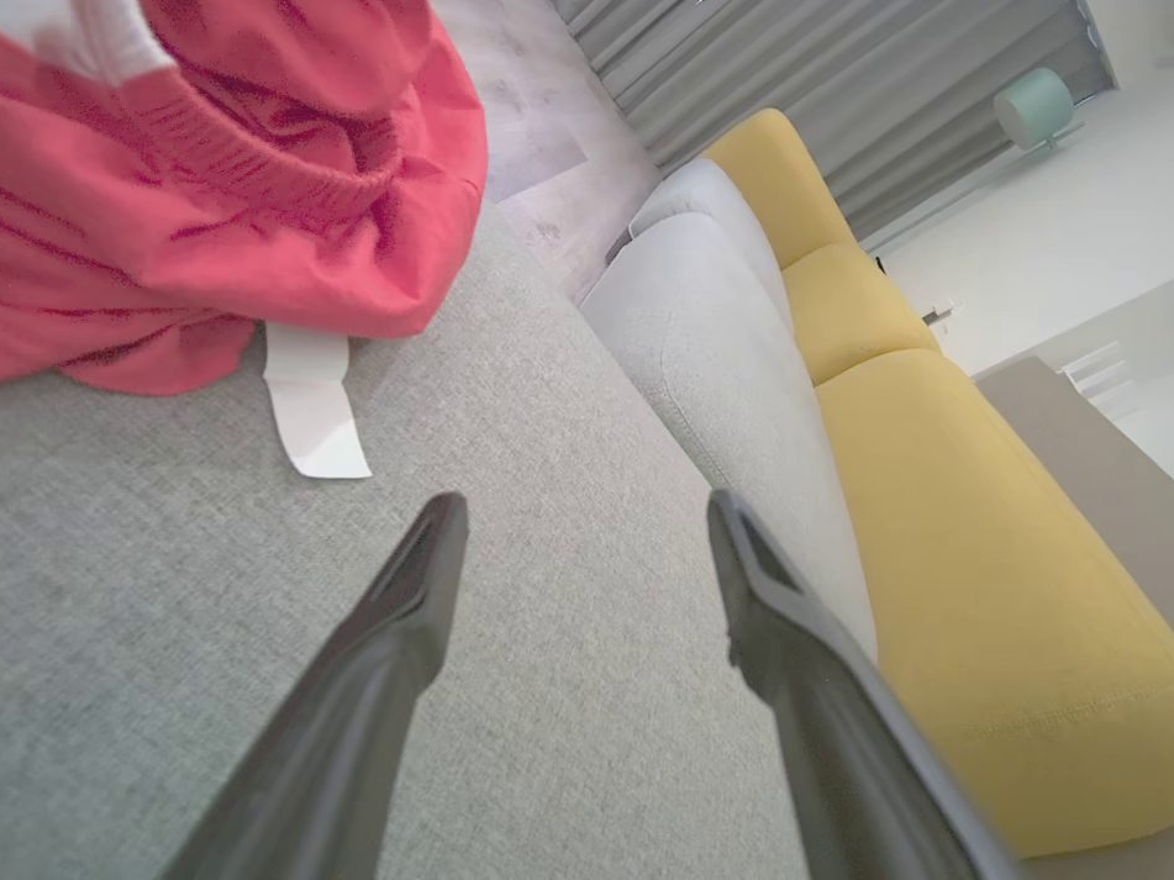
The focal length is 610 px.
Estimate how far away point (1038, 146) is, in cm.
263.1
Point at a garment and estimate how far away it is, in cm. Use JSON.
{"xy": [103, 175], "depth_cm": 10.5}
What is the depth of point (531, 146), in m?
1.712
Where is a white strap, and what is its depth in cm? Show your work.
Pixel: (320, 404)
Opposite edges: (272, 407), (346, 395)
Size in pixels = √((346 − 272)² + (407 − 395)²) = 75 px
Physical size ≈ 2.3 cm
Distance from the camera = focal length × physical size / size in pixels = 610 × 2.3 / 75 = 18.7 cm
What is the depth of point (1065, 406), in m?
1.483
